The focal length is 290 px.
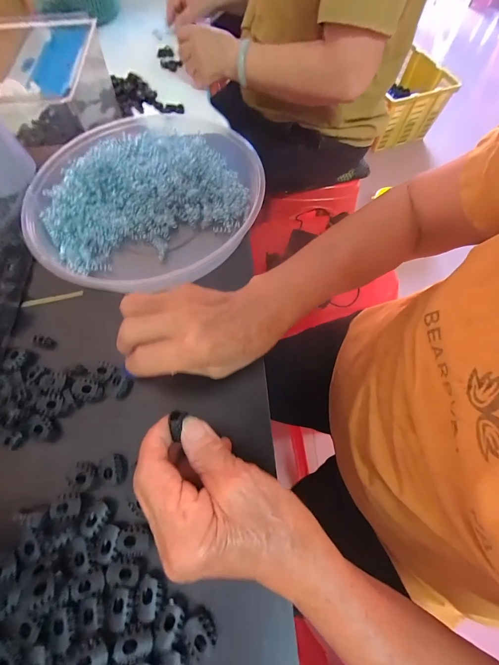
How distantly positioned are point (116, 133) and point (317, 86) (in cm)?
34.4

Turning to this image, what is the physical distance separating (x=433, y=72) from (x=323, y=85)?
1.38 meters

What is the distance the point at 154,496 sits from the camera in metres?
0.15

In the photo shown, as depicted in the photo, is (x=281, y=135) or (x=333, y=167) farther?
(x=333, y=167)

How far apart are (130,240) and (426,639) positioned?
390mm

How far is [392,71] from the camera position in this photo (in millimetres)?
557

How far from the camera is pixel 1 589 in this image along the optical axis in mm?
184

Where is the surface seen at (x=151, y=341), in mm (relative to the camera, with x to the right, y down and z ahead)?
(-69, 6, 204)

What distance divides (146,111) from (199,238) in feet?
1.35

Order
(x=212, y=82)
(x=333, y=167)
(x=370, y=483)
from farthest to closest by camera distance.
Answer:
1. (x=333, y=167)
2. (x=212, y=82)
3. (x=370, y=483)

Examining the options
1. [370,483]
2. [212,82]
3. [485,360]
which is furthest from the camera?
[212,82]

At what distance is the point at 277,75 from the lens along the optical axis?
0.48 metres

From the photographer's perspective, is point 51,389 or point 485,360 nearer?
point 485,360

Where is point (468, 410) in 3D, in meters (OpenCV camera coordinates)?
(0.148, 0.053, 0.194)

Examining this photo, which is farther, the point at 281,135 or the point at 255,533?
the point at 281,135

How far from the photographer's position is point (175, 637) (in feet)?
0.57

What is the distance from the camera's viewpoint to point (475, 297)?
0.19 m

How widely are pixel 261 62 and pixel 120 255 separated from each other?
0.46 m

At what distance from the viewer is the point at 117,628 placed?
0.572ft

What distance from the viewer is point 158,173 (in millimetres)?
308

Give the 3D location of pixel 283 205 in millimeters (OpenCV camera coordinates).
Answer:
(97, -356, 806)

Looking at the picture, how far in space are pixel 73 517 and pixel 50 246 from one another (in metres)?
0.24

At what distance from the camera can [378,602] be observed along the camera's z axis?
6.46 inches
